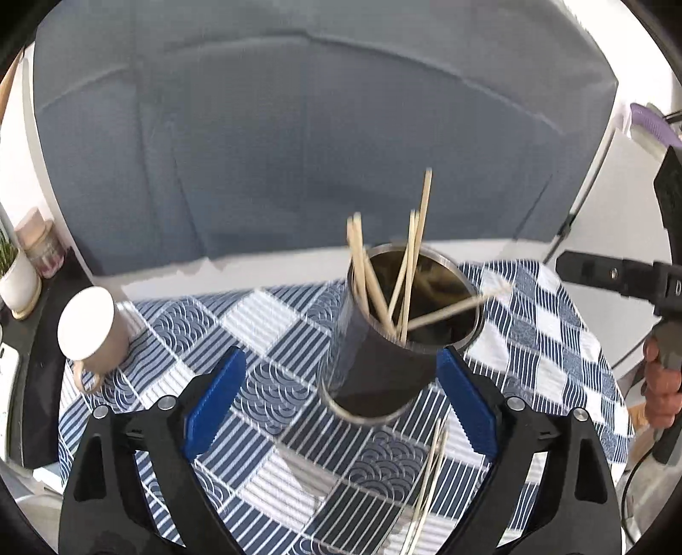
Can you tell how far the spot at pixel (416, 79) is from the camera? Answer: 0.245 meters
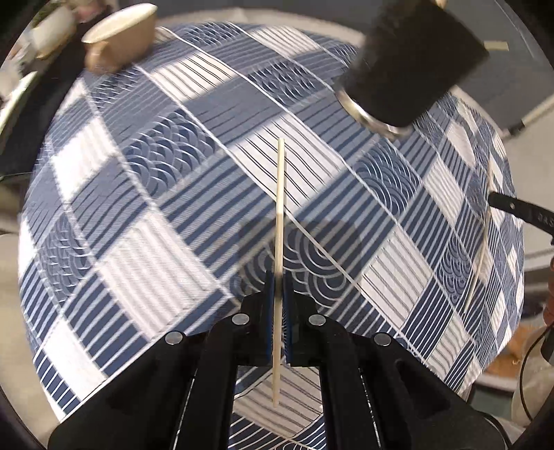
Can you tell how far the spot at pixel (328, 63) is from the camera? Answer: 0.217 meters
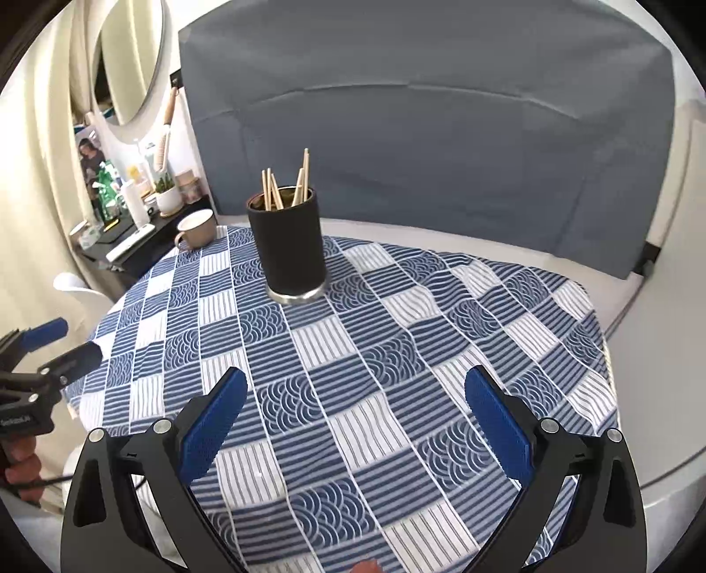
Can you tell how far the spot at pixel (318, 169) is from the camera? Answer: 0.552 meters
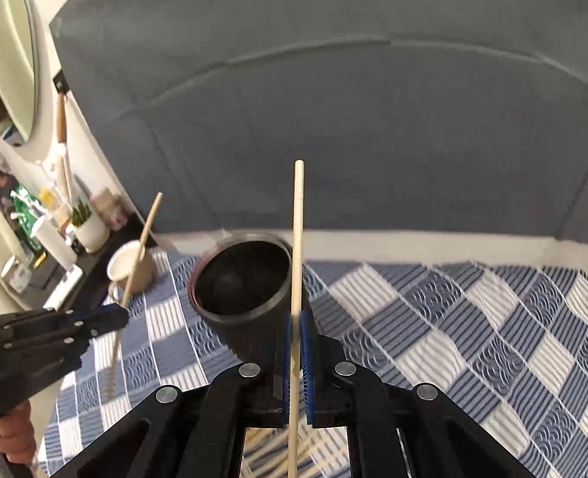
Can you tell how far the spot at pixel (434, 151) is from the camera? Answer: 0.317 meters
